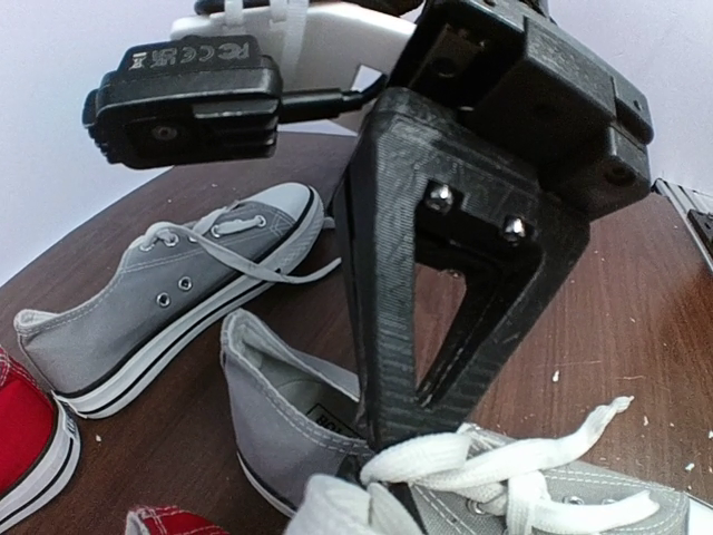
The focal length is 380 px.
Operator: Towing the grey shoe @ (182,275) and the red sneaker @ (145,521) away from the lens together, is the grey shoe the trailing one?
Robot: No.
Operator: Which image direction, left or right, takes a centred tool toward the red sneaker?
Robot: Left.
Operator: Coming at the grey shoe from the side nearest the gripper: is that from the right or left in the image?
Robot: Right.
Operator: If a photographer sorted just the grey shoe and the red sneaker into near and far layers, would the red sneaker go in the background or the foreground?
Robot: The foreground.
